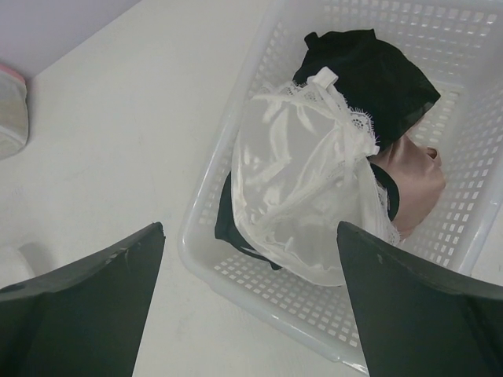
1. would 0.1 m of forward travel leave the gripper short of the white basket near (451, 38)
yes
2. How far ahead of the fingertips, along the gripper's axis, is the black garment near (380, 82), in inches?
7.8
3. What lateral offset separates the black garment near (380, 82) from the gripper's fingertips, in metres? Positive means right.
0.130
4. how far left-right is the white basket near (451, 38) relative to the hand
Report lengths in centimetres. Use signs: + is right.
19.5
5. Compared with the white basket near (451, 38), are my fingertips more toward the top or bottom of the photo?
bottom
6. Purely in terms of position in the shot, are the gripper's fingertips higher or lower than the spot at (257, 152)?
lower
